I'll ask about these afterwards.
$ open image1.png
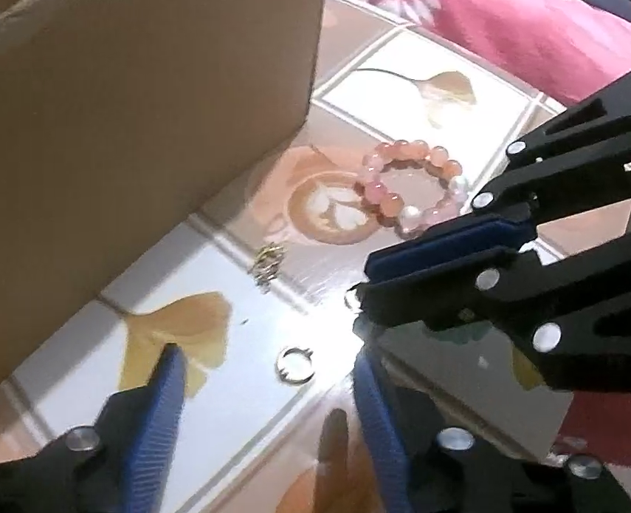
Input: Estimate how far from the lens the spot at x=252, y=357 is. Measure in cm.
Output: 16.0cm.
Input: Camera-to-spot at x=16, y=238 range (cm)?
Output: 11.1cm.
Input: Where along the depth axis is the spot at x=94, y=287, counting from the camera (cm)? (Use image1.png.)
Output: 15.9cm.
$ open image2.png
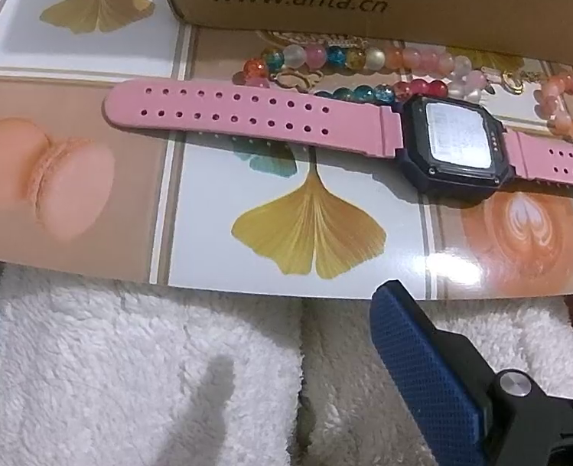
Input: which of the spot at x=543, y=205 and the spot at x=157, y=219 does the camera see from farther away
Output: The spot at x=543, y=205.
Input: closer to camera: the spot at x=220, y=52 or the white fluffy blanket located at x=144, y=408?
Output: The white fluffy blanket located at x=144, y=408.
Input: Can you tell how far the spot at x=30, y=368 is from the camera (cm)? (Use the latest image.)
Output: 15.6cm.
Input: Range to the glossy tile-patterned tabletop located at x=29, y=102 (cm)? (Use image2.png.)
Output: 16.9cm.
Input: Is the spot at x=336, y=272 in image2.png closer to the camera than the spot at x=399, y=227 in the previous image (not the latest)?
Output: Yes.
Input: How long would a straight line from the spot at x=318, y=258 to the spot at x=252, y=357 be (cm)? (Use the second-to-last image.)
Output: 5.1cm.
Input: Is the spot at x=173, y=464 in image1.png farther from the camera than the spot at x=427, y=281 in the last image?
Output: No.
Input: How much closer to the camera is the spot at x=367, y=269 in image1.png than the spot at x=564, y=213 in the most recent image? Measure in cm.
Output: 3.9cm.
